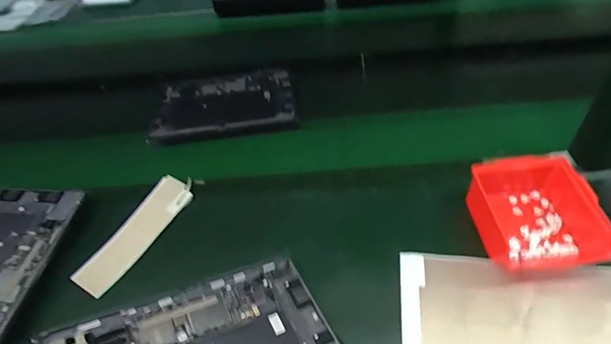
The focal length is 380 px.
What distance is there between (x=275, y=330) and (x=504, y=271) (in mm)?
295

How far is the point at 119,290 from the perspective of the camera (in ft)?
1.605

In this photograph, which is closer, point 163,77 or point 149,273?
point 149,273

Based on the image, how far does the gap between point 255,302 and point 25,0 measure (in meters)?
1.234

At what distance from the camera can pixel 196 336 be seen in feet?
1.230

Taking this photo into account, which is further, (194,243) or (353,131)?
(353,131)

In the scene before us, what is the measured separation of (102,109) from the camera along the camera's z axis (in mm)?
825

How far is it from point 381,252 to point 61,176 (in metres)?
0.601

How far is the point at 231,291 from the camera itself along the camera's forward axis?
418 millimetres

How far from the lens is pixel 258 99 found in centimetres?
71.4

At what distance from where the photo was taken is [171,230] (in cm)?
53.7

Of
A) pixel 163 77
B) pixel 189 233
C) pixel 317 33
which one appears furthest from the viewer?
pixel 317 33

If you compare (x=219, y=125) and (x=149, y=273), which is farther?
(x=219, y=125)

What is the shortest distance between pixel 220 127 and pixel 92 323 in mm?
367

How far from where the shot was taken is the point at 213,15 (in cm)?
104.7

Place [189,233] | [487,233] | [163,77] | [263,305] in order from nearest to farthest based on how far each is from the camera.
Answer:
1. [263,305]
2. [487,233]
3. [189,233]
4. [163,77]

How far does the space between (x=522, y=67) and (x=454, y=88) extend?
186mm

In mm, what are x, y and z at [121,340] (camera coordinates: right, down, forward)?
(-172, 157, 357)

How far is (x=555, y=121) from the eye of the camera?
2.060 feet

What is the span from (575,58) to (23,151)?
127.6 cm

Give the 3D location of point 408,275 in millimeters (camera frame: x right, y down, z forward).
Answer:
(127, 127, 464)

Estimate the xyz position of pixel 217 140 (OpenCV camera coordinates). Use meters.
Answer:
(-0.152, -0.055, 0.658)

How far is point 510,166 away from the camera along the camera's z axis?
0.487 metres
